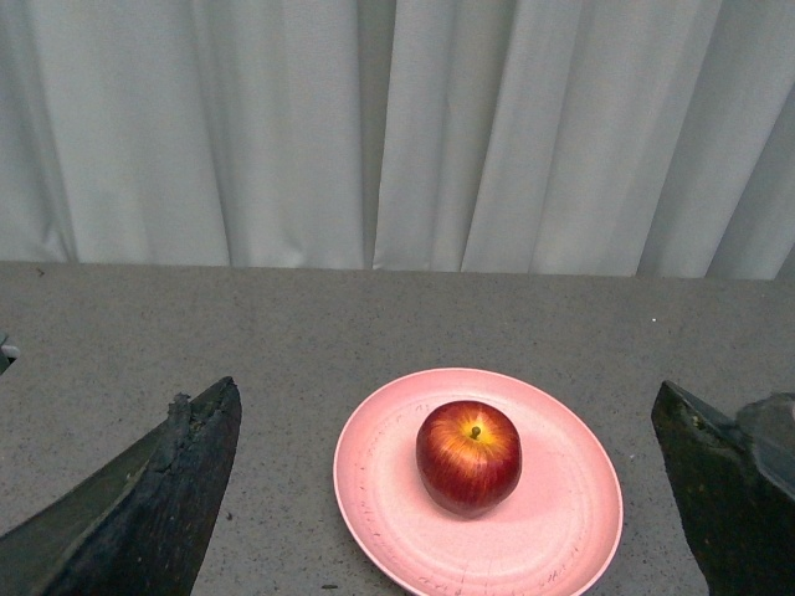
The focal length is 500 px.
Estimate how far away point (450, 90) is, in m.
0.579
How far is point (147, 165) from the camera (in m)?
0.605
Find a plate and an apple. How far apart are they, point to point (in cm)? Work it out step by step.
Plate: pixel (548, 540), depth ≈ 36.6 cm
Apple: pixel (467, 450), depth ≈ 35.4 cm
Gap in the image plane ≈ 9.5 cm
Depth gap = 36.6 − 35.4 = 1.2 cm
Straight-line distance = √(gap in the image plane² + depth gap²) = √(9.5² + 1.2²) = 9.6 cm
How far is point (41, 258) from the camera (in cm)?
67.2
